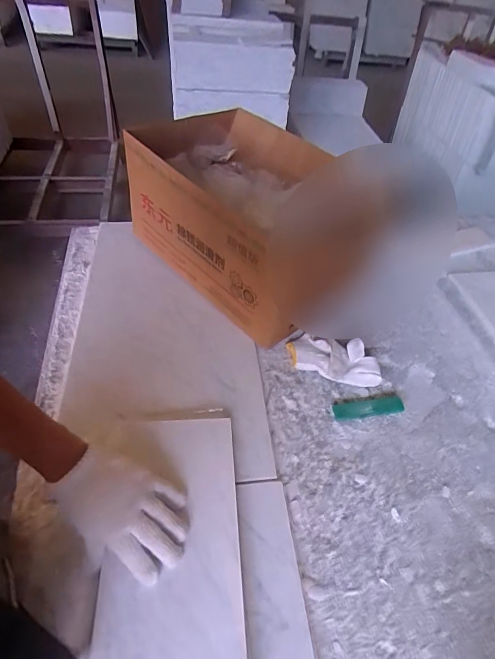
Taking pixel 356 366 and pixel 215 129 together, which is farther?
pixel 215 129

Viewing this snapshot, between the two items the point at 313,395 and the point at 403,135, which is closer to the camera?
the point at 313,395

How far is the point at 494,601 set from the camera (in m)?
0.456

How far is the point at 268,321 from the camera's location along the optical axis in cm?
61.1

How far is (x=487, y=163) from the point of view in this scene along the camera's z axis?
6.686 ft

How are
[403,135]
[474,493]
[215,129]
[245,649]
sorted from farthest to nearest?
[403,135] → [215,129] → [474,493] → [245,649]

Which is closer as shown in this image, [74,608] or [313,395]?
[74,608]

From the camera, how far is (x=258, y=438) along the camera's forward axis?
551 millimetres

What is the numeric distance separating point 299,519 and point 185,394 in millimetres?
237

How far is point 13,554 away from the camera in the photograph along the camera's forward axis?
443 millimetres

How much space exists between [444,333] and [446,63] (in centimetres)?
223.1

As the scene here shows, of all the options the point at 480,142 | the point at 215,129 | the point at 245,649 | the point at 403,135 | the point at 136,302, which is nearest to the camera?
the point at 245,649

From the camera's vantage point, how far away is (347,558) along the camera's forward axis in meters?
0.469

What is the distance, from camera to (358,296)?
74.9 centimetres

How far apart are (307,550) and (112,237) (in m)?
0.699

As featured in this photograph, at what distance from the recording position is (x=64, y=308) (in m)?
0.700

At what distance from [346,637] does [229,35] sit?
1874mm

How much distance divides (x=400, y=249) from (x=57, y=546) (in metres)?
0.821

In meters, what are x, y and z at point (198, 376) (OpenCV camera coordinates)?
(-0.078, 0.076, 0.613)

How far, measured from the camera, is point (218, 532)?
0.452m

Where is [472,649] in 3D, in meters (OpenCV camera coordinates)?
(0.250, 0.356, 0.426)

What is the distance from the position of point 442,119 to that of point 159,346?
7.648 feet

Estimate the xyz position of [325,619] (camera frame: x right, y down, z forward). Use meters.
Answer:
(0.088, 0.326, 0.430)
